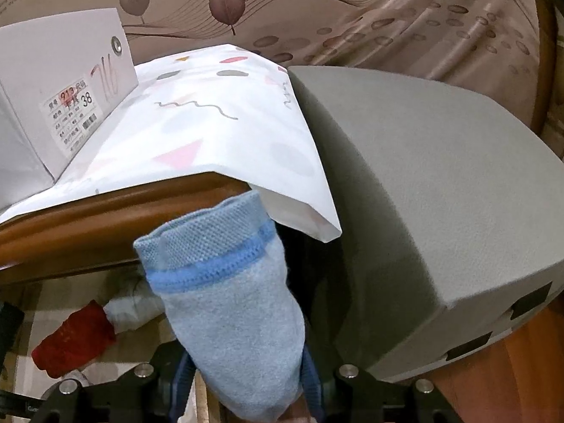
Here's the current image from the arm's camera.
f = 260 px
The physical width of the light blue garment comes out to 4.3cm.
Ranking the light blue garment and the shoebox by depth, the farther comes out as the shoebox.
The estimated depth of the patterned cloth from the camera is 12.5cm.
